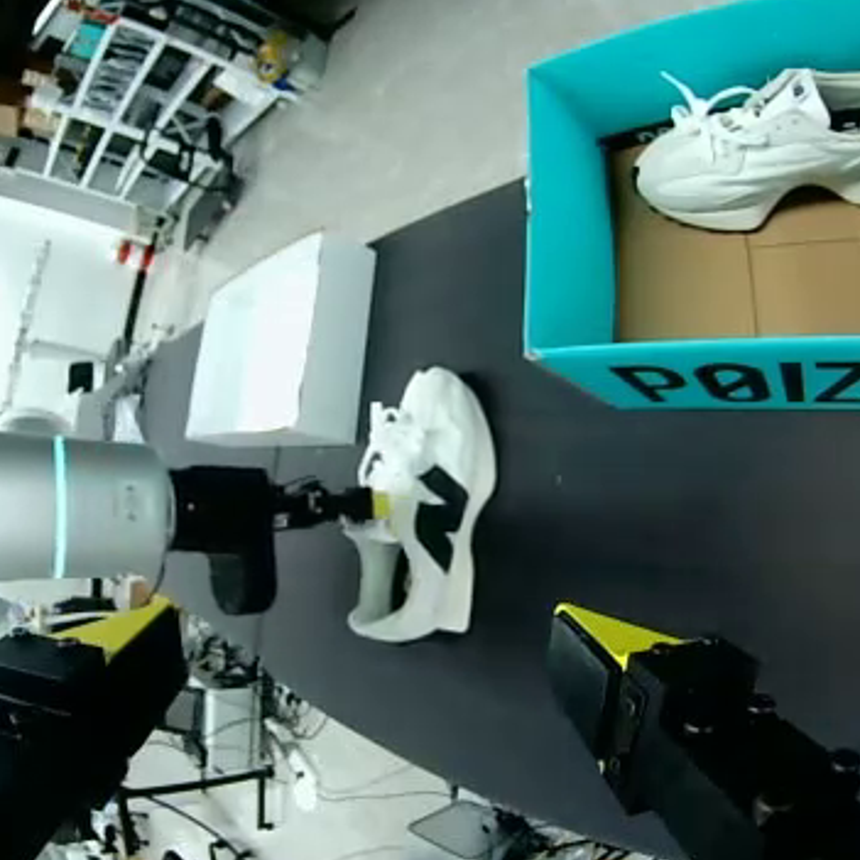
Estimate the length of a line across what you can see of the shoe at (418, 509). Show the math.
Actual size ~ 28.1 cm
Edge pixels: (394, 640), (444, 370)
Apparent size = sqrt((444 - 394)**2 + (640 - 370)**2) = 275 px
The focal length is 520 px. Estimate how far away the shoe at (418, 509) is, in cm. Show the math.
Depth = focal length * actual size / apparent size = 520 * 28.1 / 275 = 53.1 cm
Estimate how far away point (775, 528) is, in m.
0.307
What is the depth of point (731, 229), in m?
0.346
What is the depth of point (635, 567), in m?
0.395
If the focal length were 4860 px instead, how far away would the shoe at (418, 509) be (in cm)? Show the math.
Depth = focal length * actual size / apparent size = 4860 * 28.1 / 275 = 496.6 cm
